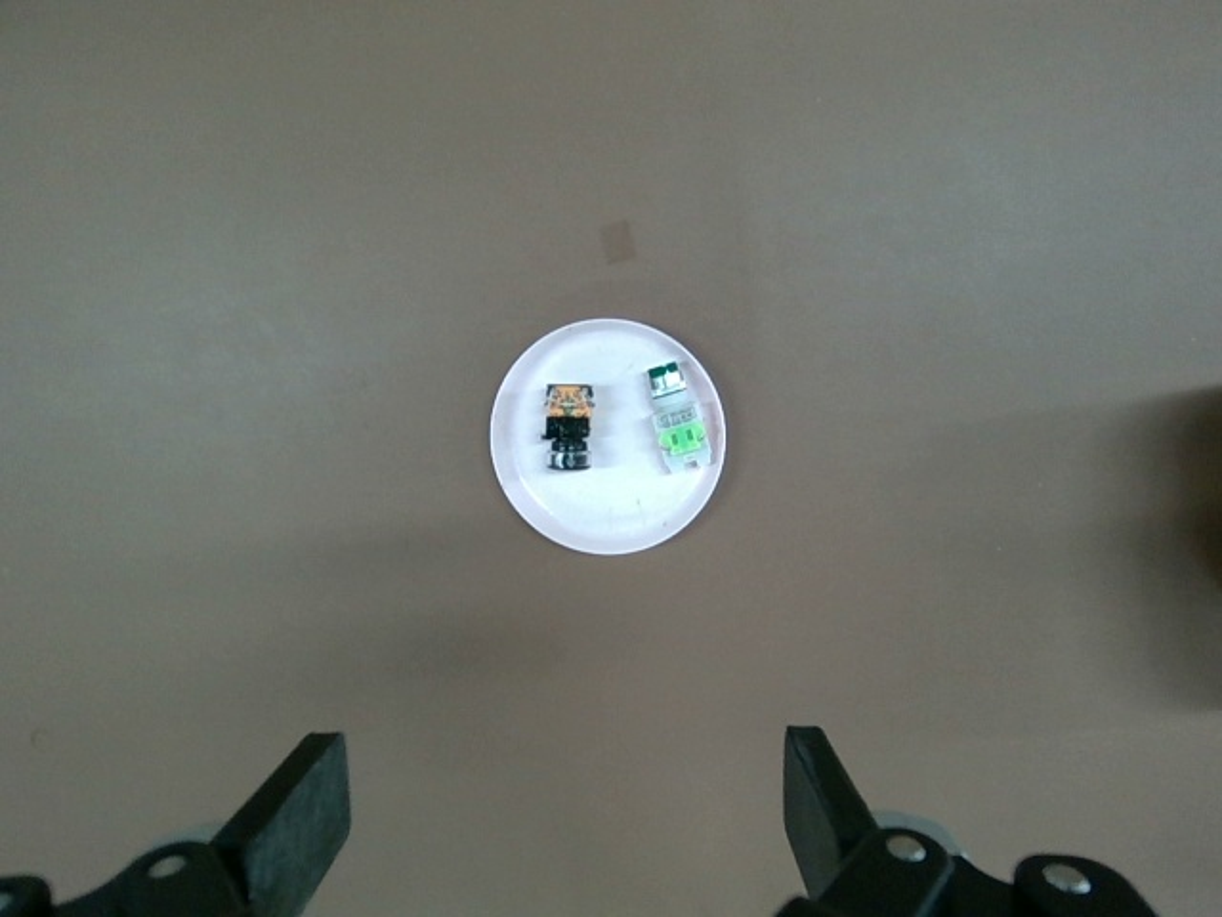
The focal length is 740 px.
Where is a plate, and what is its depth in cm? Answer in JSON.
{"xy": [625, 505], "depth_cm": 59.9}
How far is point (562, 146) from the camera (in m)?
0.567
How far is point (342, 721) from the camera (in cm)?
64.8
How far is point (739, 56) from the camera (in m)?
0.547
